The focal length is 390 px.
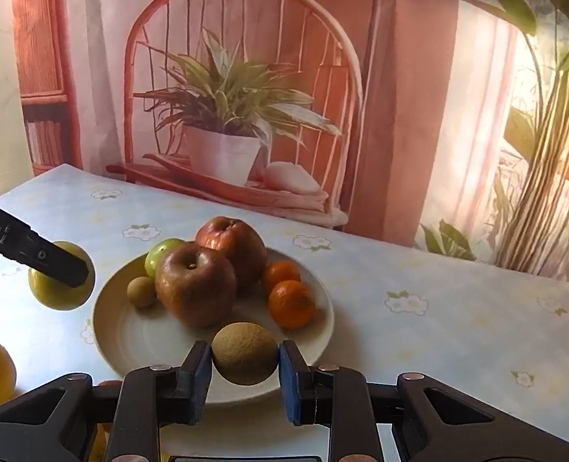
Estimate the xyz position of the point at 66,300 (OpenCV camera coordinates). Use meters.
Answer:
(-0.139, 0.043, 0.218)

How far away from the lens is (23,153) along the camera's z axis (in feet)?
3.01

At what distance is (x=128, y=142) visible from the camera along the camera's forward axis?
2.234 feet

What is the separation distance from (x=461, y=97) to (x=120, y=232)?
0.48 metres

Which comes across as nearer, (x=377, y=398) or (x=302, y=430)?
(x=377, y=398)

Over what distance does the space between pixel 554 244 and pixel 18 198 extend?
32.99 inches

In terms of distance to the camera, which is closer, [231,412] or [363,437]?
[363,437]

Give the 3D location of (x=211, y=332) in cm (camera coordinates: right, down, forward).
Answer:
(-5.9, 8.3, 30.8)

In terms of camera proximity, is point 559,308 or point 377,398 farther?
point 559,308

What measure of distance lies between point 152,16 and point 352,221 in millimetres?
464

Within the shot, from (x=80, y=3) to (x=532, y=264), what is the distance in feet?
2.91

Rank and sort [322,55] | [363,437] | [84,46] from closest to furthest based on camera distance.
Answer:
[363,437]
[322,55]
[84,46]

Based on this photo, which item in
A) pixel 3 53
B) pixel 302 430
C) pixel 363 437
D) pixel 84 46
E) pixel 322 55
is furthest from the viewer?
pixel 3 53

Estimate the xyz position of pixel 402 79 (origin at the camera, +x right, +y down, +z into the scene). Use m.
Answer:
(0.163, -0.206, 0.484)

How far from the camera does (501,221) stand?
528 millimetres

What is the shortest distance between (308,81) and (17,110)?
842 millimetres

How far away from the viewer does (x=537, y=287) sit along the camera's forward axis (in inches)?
16.36

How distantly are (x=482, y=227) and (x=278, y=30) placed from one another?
1.360ft

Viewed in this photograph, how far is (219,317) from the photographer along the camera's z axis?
0.29 meters

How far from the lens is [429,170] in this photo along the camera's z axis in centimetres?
53.7

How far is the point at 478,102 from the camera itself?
465 mm

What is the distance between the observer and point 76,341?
284mm

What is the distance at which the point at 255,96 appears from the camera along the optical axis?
1.814 ft
